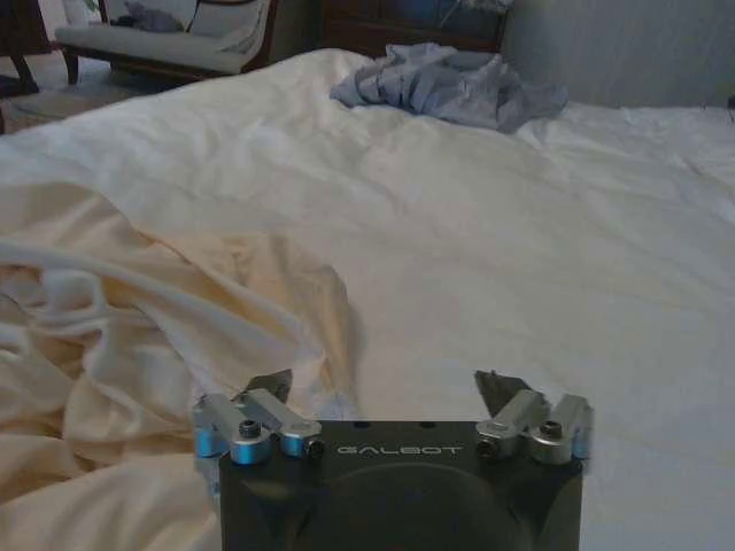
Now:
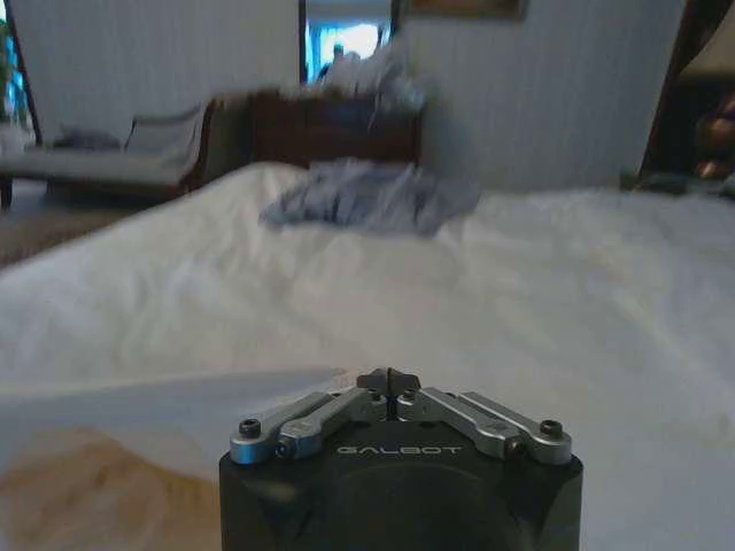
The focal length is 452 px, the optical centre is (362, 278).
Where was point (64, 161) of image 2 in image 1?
[128, 37]
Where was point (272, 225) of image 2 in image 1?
[342, 104]
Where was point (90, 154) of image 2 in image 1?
[153, 32]
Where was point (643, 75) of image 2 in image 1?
out of view
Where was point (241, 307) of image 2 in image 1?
[313, 166]
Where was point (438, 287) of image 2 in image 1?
[520, 176]
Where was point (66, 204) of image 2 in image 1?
[128, 85]
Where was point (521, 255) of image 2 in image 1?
[613, 159]
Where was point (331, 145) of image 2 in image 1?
[402, 43]
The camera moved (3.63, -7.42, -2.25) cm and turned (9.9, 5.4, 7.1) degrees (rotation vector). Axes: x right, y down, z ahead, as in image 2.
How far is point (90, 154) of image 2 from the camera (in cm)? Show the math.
Match in image 1: (153, 32)
Lens distortion: small
With the camera's turn undone = (153, 32) rotated by (-9.9, -5.4, -7.1) degrees = (92, 145)
Disparity in y = 145 − 154 = -9 px, too small to triangulate
Depth by eye ≈ 331.9 cm
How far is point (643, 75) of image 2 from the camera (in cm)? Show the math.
Match in image 1: out of view, so can't triangulate
Depth by eye ≈ 298.6 cm
